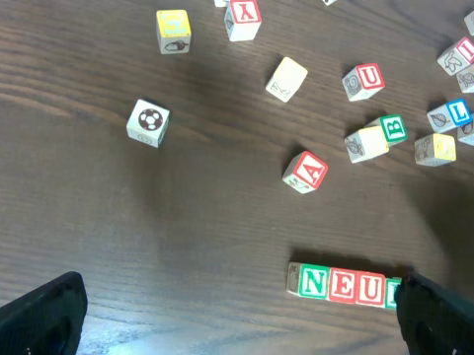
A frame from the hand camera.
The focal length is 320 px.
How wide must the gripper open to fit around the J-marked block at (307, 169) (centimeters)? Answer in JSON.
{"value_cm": 3.6}
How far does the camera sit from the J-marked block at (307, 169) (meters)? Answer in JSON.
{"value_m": 0.316}
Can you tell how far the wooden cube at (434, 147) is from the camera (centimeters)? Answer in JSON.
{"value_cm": 36.1}
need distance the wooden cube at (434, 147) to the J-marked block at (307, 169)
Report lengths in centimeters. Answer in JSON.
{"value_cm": 16.3}
